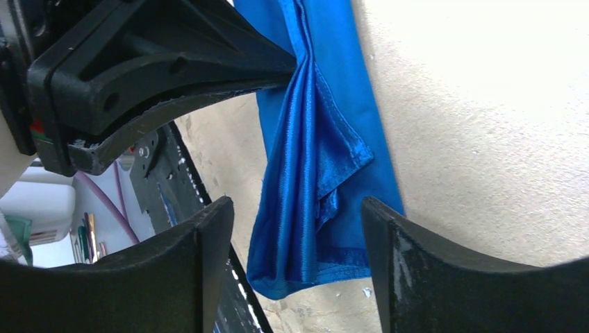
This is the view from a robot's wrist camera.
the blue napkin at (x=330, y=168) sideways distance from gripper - 1.7 cm right
